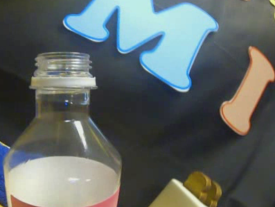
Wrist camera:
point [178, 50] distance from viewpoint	583 millimeters
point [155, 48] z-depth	567 millimeters
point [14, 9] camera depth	498 millimeters
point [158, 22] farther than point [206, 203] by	196 millimeters
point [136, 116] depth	547 millimeters
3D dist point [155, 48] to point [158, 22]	93 millimeters
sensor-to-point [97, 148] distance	94 millimeters
